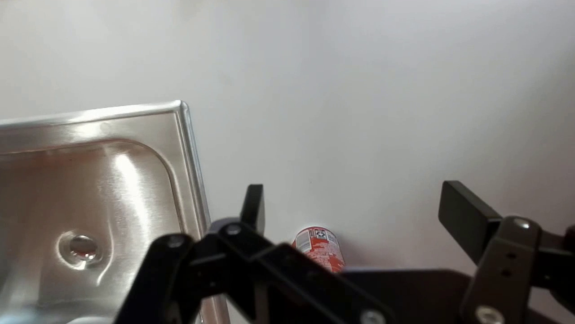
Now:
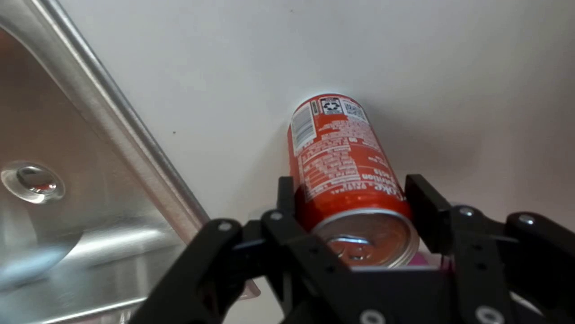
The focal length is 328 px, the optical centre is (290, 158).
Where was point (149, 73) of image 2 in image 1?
[226, 195]
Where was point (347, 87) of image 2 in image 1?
[329, 225]
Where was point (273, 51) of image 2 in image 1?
[297, 198]
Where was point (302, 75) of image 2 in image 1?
[309, 213]
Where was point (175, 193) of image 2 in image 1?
hidden
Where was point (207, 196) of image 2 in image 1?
hidden
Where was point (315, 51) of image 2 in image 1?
[319, 202]
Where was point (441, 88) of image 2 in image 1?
[386, 235]
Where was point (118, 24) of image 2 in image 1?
[221, 169]
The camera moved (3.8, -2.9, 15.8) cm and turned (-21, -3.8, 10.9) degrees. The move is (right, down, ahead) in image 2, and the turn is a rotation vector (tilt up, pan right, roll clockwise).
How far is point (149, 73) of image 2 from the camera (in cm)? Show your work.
Same point in image 1: (226, 195)
Lens distortion: small
Without the rotation = (226, 195) rotated by (21, 3.8, -10.9) degrees = (244, 83)
Disparity in x = 244 − 149 = 95 px
Pixels from centre = 244 − 290 = -46 px
Depth = (focal length × move right − pixels from centre × move ahead) / disparity = (328 × 3.8 − (-46) × 15.8) / 95 = (1246.4 − (-726.8)) / 95 = 1973.2 / 95 = 20.8 cm
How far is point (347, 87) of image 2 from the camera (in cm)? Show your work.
Same point in image 1: (329, 225)
Lens distortion: small
Without the rotation = (329, 225) rotated by (21, 3.8, -10.9) degrees = (352, 93)
Disparity in y = 93 − 87 = 6 px, too small to triangulate
Estimated depth ≈ 21.9 cm
